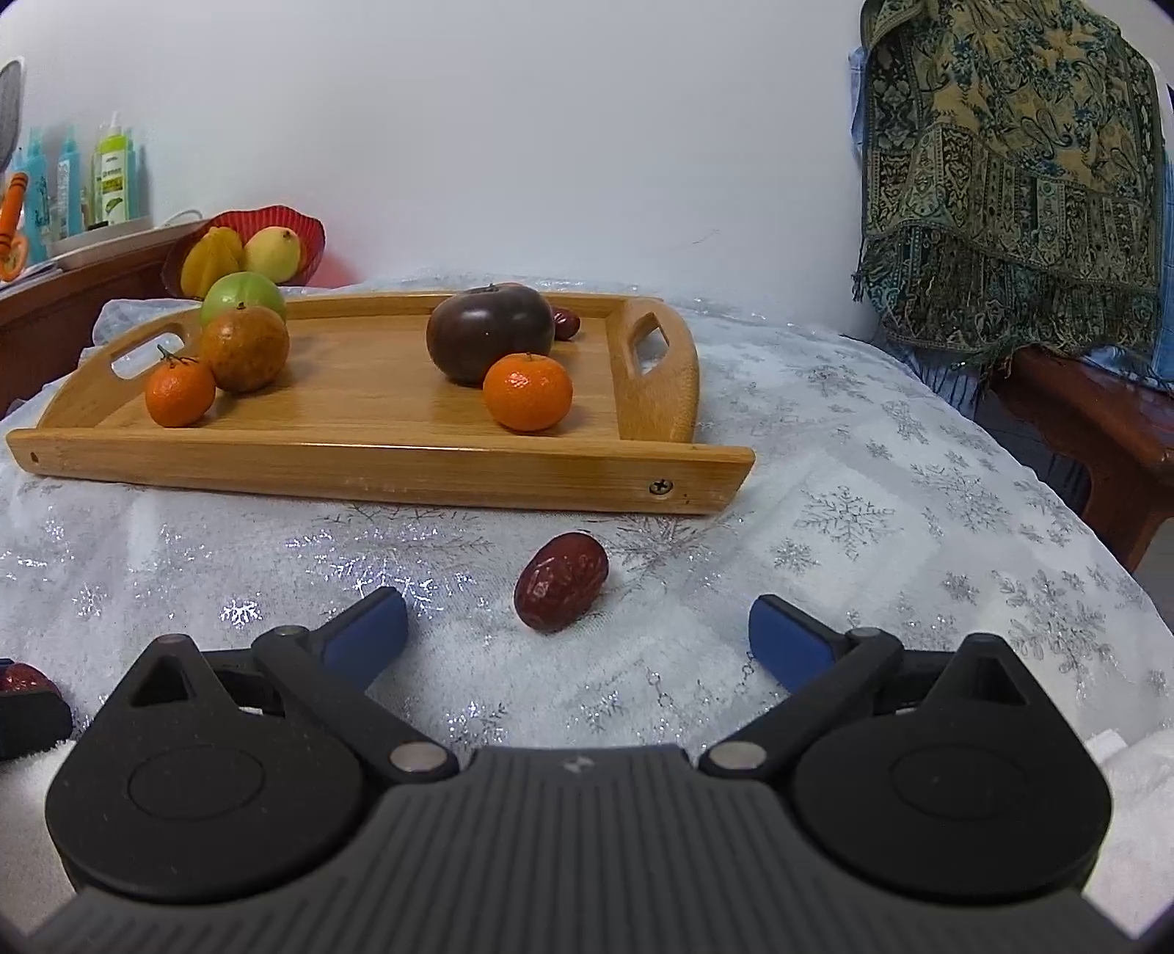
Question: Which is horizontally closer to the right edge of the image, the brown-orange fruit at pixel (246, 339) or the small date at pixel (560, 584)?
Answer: the small date

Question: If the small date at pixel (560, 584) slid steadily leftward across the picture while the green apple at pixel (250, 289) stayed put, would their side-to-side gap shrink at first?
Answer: yes

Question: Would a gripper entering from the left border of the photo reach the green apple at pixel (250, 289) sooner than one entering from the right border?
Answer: yes

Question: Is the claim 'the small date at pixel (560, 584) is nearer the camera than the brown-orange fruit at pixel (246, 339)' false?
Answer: no

